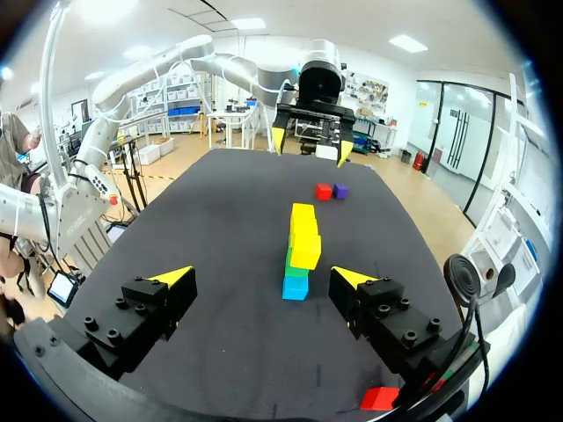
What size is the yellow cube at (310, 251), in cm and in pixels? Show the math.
True size ≈ 3.2 cm
Opposite edges: (292, 248), (321, 253)
Size in pixels = √((321 - 292)² + (253 - 248)²) = 29 px
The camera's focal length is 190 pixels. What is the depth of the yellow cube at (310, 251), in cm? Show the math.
Distance = focal length × true size / size in pixels = 190 × 3.2 / 29 = 21.0 cm
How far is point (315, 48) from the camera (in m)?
0.300
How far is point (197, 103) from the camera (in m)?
3.872
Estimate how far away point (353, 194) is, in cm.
48.6
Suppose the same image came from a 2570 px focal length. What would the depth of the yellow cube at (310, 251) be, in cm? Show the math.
Distance = focal length × true size / size in pixels = 2570 × 3.2 / 29 = 283.6 cm
